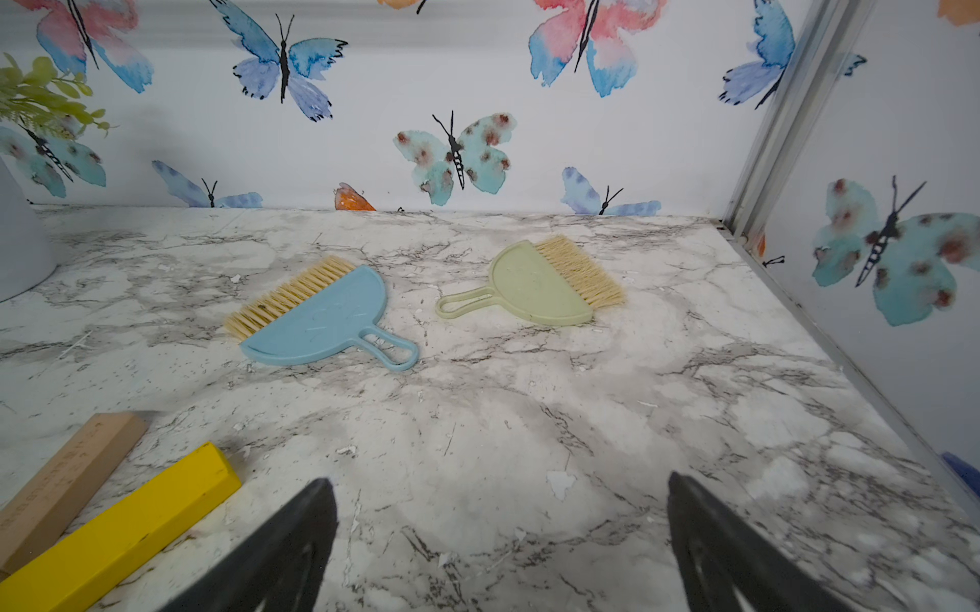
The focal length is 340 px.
[INFO] the yellow block located at (121, 530) left/right from fingers: Left: 180 mm
[INFO] the blue dustpan located at (322, 318) left/right from fingers: Left: 143 mm
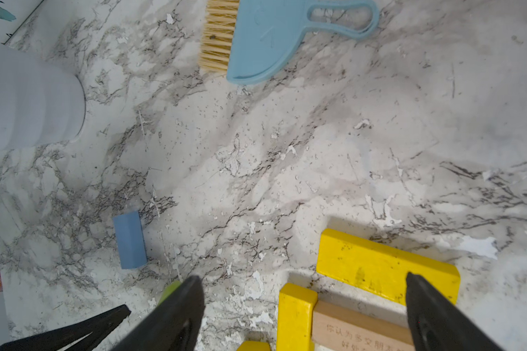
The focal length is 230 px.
[INFO] the yellow block located at (371, 264) left/right from fingers: Right: 50 mm
[INFO] the tan block located at (360, 338) left/right from fingers: Right: 45 mm
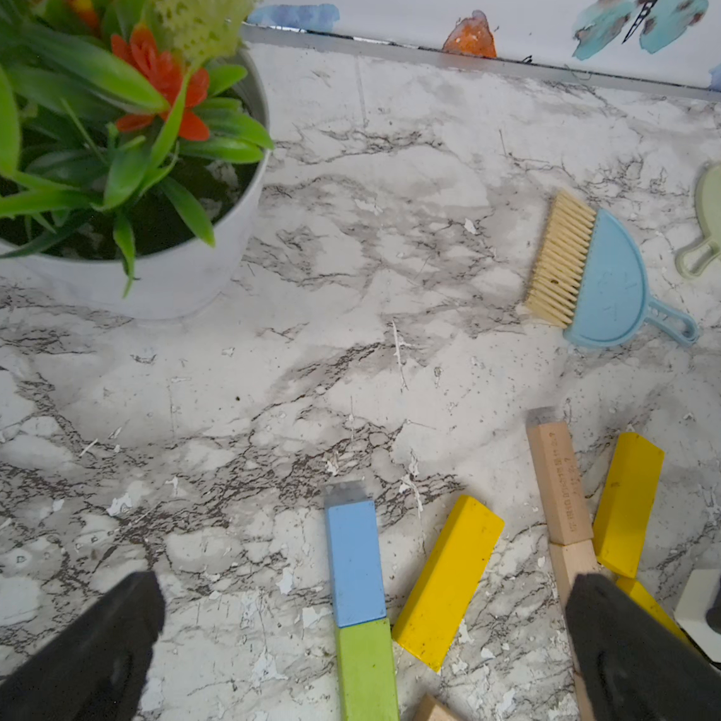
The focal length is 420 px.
[INFO] the potted plant located at (77, 193) left/right from fingers: Left: 85 mm
